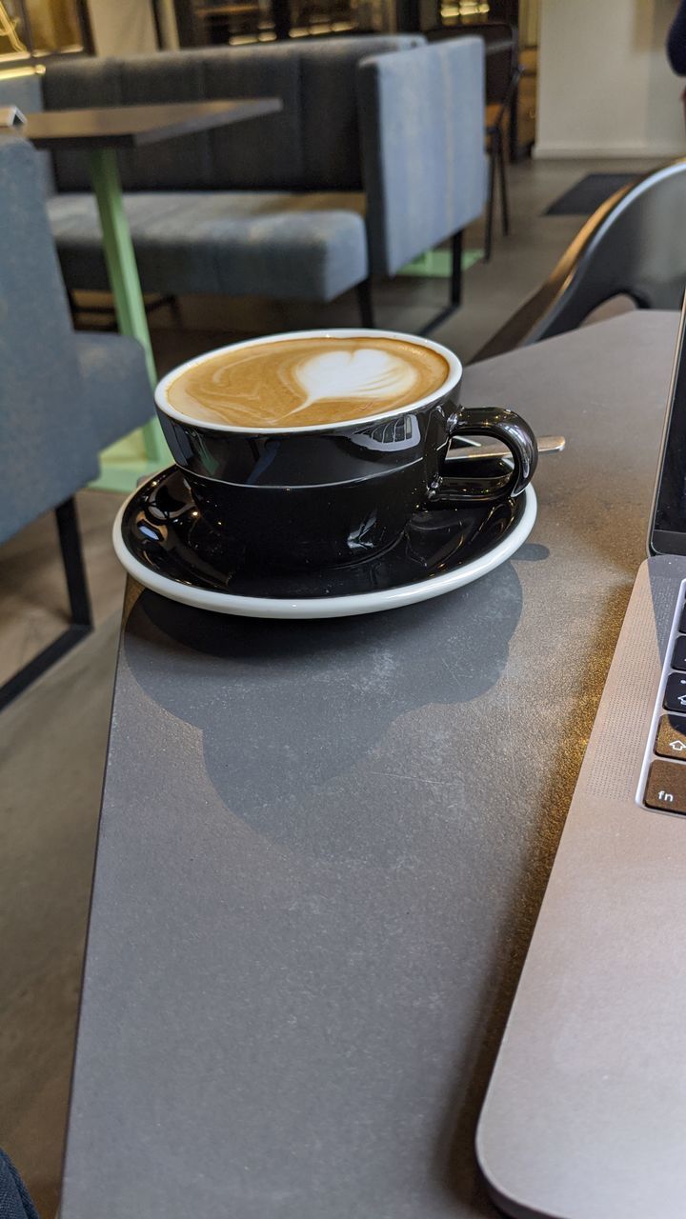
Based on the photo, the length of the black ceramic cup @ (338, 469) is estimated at 11.6 cm.
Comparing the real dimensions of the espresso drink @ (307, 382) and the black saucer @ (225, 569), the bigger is the black saucer.
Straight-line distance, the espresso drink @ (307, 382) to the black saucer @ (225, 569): 7.7 cm.
